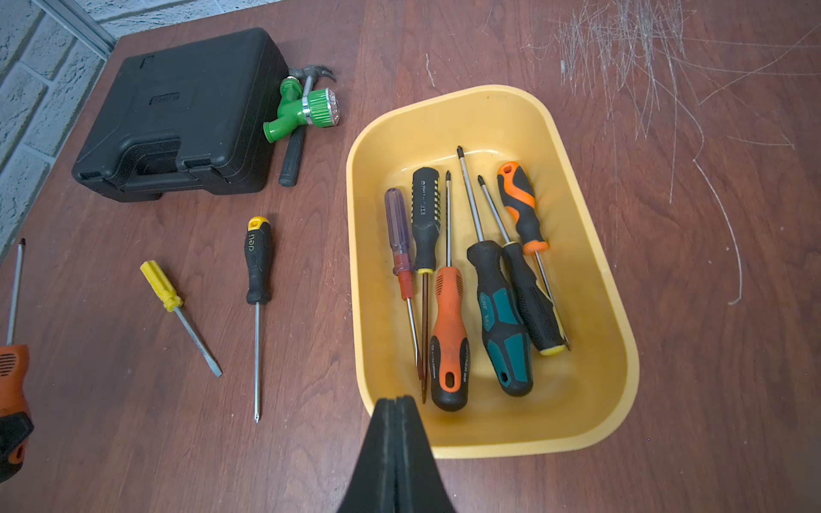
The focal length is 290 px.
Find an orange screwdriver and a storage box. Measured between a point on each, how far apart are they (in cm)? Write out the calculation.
Orange screwdriver: at (449, 343), depth ≈ 21.4 cm
Storage box: at (577, 405), depth ≈ 18.6 cm
Offset across the image ≈ 8.4 cm
Depth offset = 21.4 - 18.6 = 2.8 cm
Total distance = √(offset across the image² + depth offset²) = √(8.4² + 2.8²) = 8.9 cm
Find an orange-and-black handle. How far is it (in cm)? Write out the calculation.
Location: (514, 182)
Opposite edges: (507, 162), (535, 253)
Size in pixels = √((535 - 507)² + (253 - 162)²) = 95 px
Real size ≈ 8.0 cm
Depth = focal length · real size / size in pixels = 290 · 8.0 / 95 = 24.4 cm
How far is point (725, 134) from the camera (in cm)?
25.1
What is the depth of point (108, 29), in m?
0.580
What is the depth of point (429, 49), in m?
0.365
